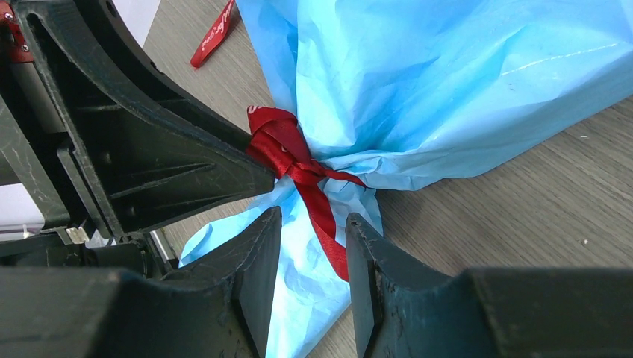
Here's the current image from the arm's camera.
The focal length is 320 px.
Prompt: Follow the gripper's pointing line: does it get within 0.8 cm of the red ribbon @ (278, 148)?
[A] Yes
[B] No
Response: B

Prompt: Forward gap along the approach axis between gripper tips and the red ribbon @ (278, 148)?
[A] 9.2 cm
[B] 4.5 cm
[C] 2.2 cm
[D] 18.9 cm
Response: B

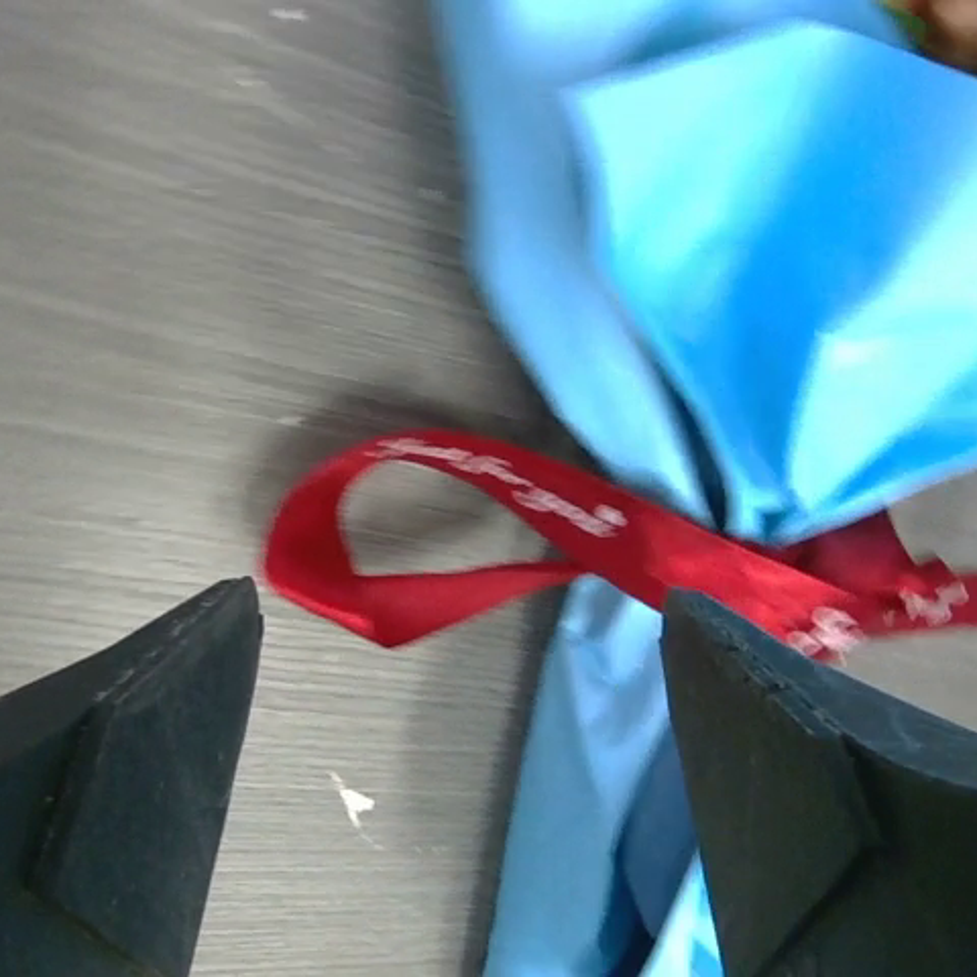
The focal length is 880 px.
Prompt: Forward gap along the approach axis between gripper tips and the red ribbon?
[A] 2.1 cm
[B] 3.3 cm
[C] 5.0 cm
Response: C

